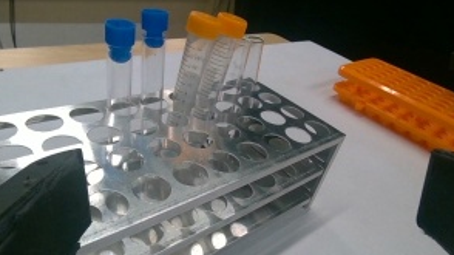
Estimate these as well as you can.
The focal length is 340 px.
Can you estimate how wide the blue cap at (118, 27) actually is?
0.6 in
What's the distance to the orange rack from the camera position?
1. 15.6 in
2. 9.5 in
1
How long is the blue cap at (118, 27), as best you can tell?
1. 0.9 in
2. 3.1 in
3. 1.6 in
4. 5.8 in
1
the depth at the blue cap at (118, 27)?
1. 11.4 in
2. 6.7 in
3. 33.5 in
4. 19.6 in
2
